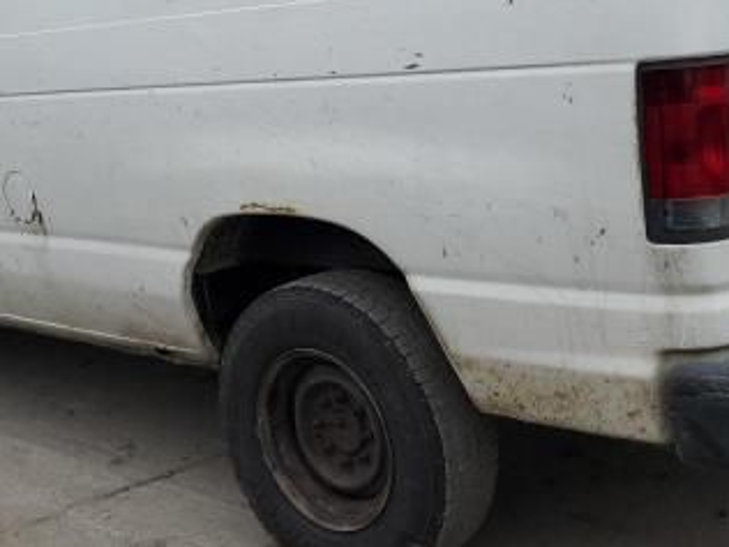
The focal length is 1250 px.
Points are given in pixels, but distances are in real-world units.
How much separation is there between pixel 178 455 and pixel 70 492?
1.35ft

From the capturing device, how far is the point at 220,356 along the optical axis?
3.70 metres

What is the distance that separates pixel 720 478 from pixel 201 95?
197 centimetres

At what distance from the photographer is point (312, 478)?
3454 millimetres

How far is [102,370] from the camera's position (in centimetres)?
543

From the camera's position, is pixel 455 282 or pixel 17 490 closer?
pixel 455 282

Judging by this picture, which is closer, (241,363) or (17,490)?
(241,363)

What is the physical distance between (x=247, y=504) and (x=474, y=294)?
128 centimetres

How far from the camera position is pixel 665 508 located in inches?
147

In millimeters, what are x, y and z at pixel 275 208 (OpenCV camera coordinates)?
(-227, -166, 3201)

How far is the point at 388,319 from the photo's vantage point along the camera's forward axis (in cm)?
307

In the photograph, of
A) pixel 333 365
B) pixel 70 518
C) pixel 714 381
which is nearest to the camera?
pixel 714 381

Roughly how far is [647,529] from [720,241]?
4.26 feet

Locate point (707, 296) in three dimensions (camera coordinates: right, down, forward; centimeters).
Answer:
(71, 5, 260)

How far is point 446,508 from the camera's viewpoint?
3059 mm

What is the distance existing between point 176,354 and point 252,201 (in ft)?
2.49

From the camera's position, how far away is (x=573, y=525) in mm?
3680

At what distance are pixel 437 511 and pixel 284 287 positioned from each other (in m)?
0.69

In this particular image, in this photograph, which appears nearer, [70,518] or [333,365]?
[333,365]

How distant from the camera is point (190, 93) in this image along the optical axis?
10.9 feet

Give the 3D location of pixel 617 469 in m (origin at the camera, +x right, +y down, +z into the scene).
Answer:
(0.80, 0.62, 4.02)

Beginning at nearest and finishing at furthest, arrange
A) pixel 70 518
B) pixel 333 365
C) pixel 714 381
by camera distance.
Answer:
pixel 714 381 → pixel 333 365 → pixel 70 518

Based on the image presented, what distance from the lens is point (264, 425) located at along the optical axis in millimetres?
3422
